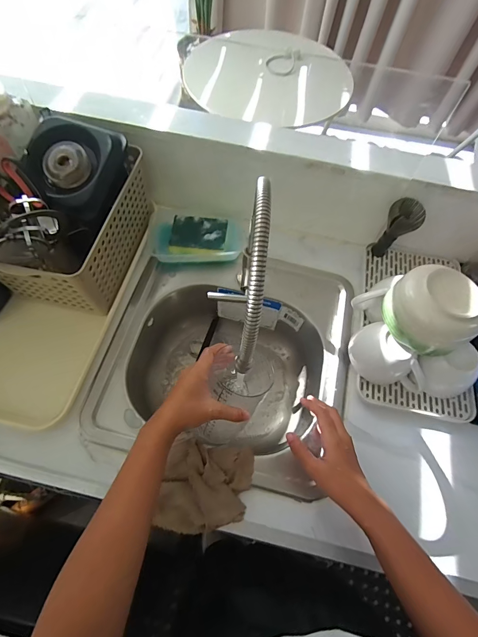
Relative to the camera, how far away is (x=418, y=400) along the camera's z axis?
1.644 feet

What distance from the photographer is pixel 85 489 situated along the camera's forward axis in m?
0.445

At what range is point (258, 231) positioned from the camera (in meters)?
0.304

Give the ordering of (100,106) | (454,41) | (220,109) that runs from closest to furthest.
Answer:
1. (100,106)
2. (220,109)
3. (454,41)

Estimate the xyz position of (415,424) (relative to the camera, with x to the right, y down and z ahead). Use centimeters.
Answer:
(26.1, 15.6, 49.1)

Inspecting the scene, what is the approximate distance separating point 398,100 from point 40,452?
207.1 centimetres

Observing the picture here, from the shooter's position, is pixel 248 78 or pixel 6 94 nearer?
pixel 6 94

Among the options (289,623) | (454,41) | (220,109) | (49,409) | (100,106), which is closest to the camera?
(289,623)

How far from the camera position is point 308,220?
0.649m

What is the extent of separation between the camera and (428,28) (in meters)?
1.428

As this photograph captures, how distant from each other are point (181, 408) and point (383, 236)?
1.461 feet

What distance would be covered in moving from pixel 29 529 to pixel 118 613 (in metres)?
0.971

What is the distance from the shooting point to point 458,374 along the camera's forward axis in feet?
1.548

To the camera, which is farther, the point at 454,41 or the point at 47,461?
the point at 454,41

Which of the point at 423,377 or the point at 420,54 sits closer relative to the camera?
the point at 423,377

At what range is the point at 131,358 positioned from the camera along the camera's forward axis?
532 mm

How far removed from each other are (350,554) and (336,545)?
19 millimetres

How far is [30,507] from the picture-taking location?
3.341ft

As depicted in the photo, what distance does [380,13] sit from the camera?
1406 millimetres

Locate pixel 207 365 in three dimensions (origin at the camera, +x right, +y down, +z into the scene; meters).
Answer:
(-0.041, 0.061, 0.429)

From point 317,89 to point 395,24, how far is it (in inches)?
29.99

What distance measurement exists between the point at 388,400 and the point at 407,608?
0.246 m

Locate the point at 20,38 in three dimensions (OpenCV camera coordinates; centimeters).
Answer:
(-88.0, -112.5, 133.8)
